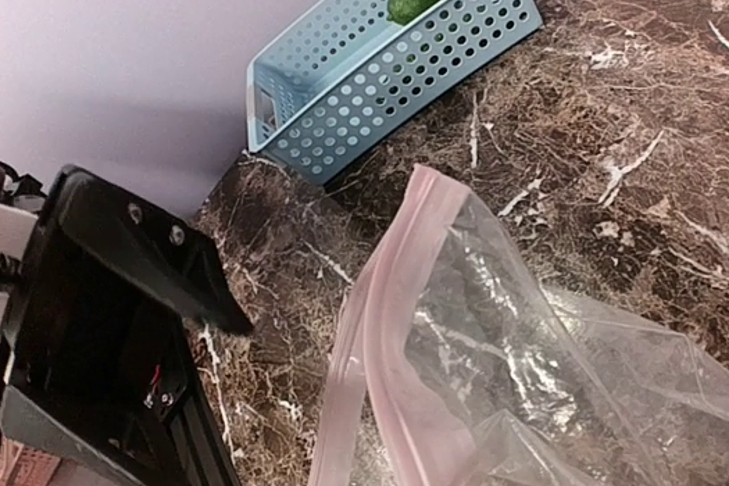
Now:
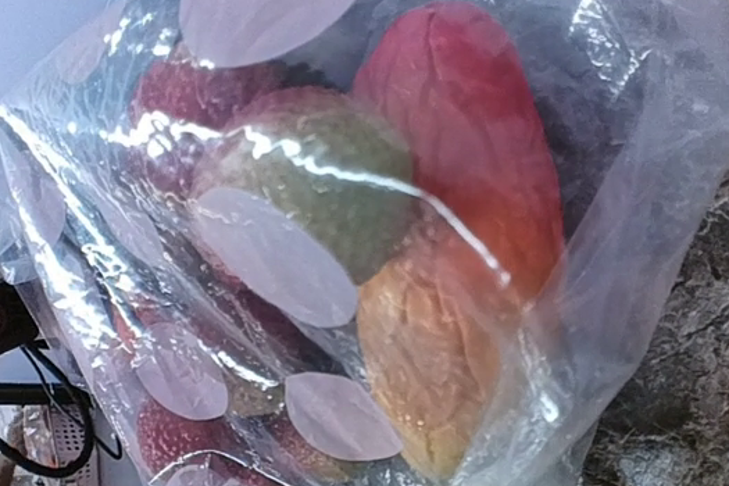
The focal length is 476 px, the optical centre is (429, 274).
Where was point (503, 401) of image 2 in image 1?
out of view
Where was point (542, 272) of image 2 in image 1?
out of view
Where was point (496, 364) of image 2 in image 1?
out of view
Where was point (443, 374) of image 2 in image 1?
out of view
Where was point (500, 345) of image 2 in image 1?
out of view
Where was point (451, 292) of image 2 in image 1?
out of view
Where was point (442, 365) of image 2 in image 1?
out of view
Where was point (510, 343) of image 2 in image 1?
out of view
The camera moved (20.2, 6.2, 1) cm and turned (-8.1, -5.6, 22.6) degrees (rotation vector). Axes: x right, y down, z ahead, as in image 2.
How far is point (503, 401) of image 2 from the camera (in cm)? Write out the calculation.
Same point in image 1: out of view, so can't triangulate
Depth: about 9.4 cm
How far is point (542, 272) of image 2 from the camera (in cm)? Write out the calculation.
Same point in image 1: out of view, so can't triangulate
Depth: about 9.2 cm
